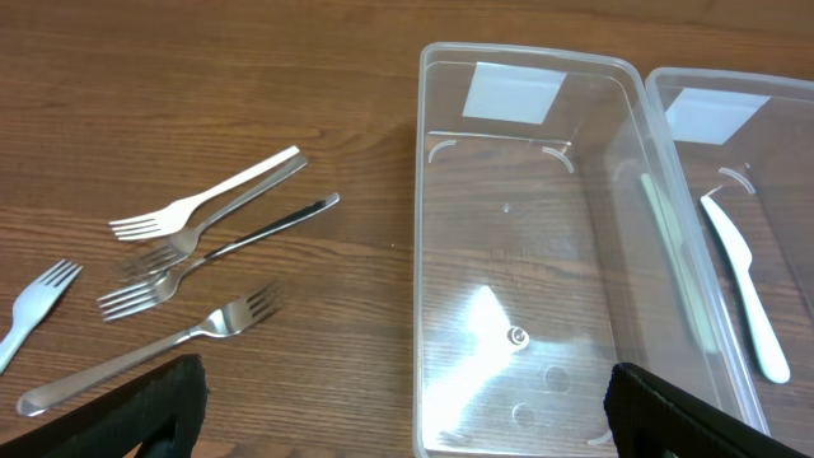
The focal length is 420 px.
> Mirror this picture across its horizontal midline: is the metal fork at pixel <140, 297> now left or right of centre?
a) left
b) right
a)
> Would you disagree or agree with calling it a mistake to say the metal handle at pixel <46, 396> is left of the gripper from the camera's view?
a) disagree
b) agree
a)
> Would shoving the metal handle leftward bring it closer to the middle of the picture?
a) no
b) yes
a)
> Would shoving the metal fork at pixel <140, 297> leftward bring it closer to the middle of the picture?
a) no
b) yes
a)
